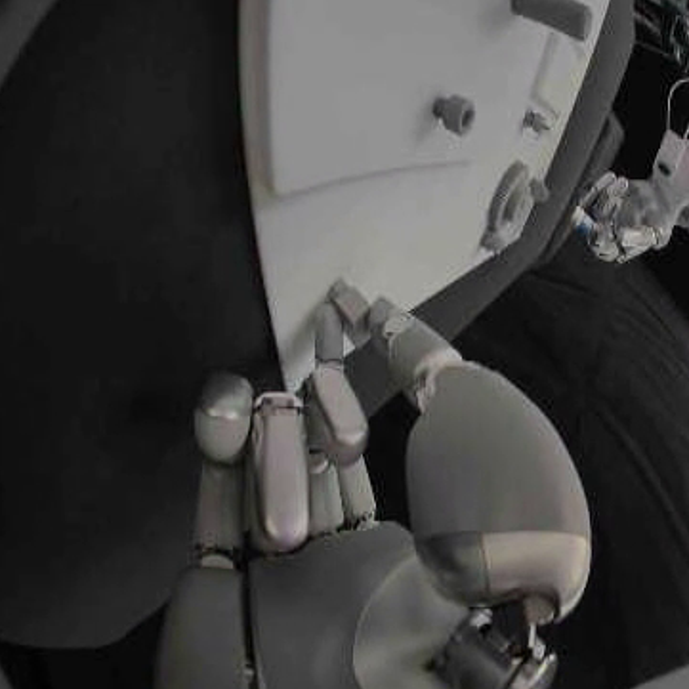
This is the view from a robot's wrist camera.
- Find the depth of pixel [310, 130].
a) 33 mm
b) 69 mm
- b
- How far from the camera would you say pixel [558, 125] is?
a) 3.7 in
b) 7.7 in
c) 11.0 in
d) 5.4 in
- b
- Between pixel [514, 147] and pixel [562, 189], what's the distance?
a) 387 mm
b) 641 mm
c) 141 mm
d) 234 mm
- a
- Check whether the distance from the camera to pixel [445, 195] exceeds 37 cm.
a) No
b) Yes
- a
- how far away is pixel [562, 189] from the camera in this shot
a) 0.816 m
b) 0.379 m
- b
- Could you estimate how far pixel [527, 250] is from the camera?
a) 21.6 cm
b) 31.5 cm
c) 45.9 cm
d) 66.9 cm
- c
